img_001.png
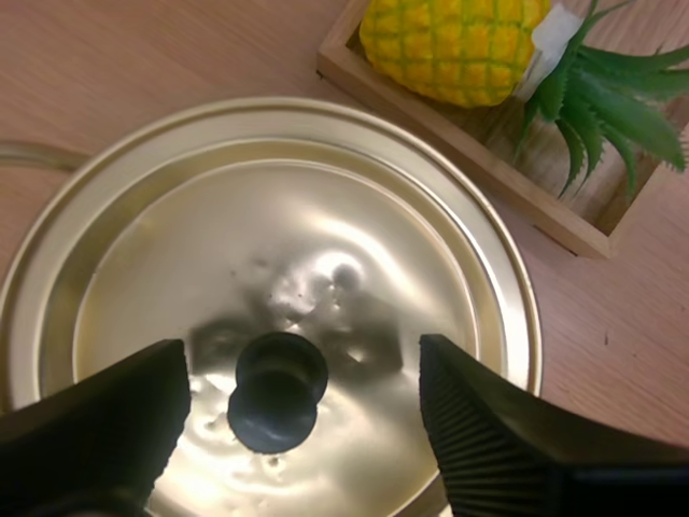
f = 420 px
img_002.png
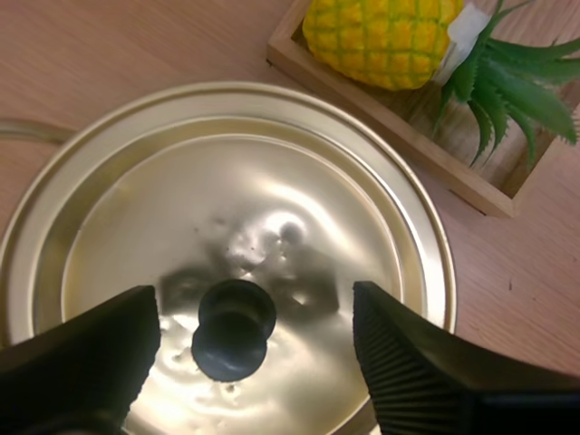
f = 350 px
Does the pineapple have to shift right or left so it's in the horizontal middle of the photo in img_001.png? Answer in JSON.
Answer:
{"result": "left"}
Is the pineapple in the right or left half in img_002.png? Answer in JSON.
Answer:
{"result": "right"}
